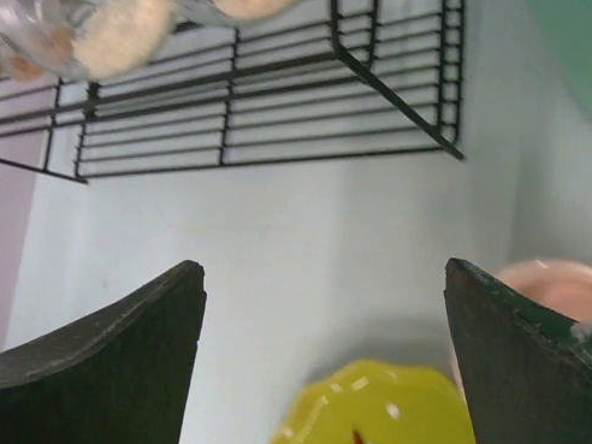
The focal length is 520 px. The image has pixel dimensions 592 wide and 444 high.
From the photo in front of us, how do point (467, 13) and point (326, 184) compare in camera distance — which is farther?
point (326, 184)

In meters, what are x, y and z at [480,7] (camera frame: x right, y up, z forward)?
(0.130, 0.151, 0.353)

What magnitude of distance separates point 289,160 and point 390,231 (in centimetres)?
11.0

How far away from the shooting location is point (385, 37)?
394 millimetres

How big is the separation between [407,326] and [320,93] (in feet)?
0.65

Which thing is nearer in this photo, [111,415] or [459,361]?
[111,415]

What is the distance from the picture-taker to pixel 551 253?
30.4 cm

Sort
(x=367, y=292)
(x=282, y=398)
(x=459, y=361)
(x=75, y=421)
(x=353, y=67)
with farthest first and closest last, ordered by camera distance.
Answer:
1. (x=282, y=398)
2. (x=367, y=292)
3. (x=353, y=67)
4. (x=459, y=361)
5. (x=75, y=421)

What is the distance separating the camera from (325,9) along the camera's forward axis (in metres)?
0.43

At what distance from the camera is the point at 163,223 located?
50.7cm

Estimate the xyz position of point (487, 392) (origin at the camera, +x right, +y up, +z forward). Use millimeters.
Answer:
(42, -37, 110)

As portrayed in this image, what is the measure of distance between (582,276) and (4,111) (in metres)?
0.71

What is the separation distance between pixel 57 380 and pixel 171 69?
0.51m

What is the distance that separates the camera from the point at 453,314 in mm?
141

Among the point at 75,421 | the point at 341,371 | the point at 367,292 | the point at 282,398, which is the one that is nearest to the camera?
the point at 75,421

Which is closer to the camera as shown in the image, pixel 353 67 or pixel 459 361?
pixel 459 361

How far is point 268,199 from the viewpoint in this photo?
43.7 centimetres

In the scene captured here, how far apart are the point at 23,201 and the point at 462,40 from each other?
56.7cm

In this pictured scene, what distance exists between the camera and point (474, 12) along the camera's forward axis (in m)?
0.35

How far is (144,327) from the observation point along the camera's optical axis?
10.3 centimetres

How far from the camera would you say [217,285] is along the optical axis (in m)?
0.45

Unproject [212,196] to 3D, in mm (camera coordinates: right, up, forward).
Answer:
(-75, 23, 475)

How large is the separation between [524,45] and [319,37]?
168 millimetres
